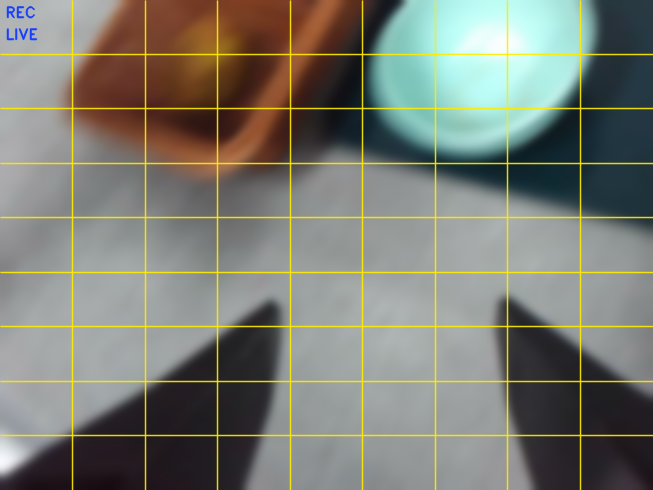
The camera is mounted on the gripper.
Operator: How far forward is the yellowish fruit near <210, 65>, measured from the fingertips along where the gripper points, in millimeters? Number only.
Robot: 323
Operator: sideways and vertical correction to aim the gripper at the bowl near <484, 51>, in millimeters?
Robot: 64 right / 12 up
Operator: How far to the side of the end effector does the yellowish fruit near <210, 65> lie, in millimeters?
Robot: 129 left
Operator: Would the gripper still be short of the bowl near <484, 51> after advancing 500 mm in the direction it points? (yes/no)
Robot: no
